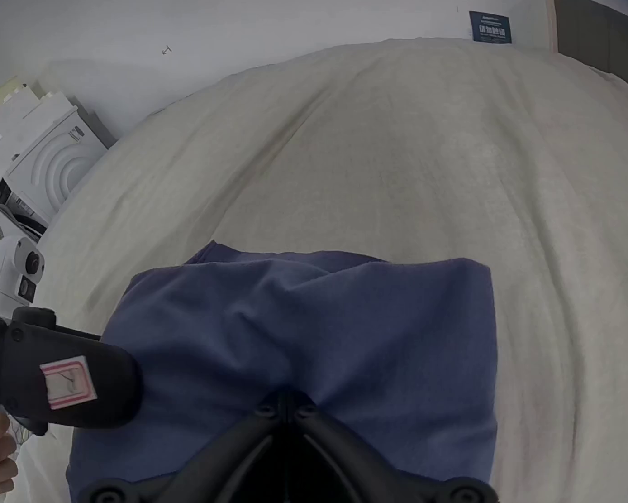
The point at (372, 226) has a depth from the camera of 17.4 cm.
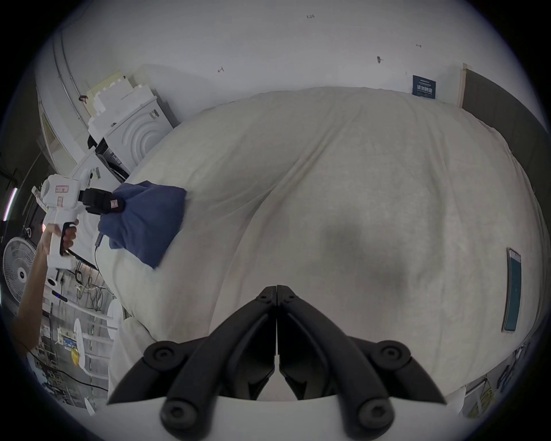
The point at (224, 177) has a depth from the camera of 33.8 cm.
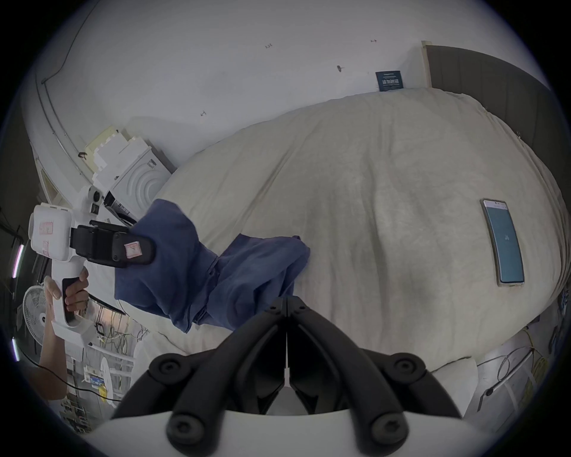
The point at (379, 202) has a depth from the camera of 25.7 cm.
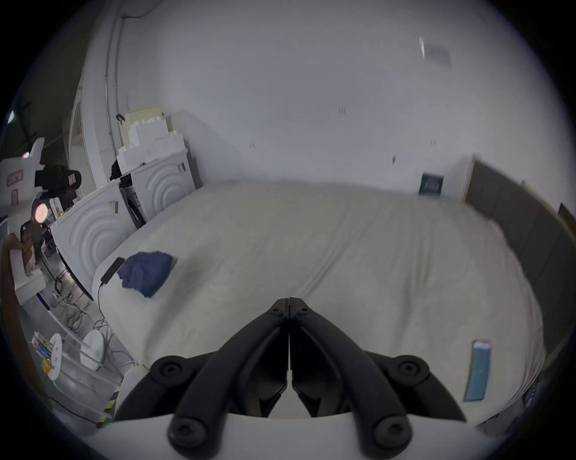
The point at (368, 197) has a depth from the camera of 81.3 cm.
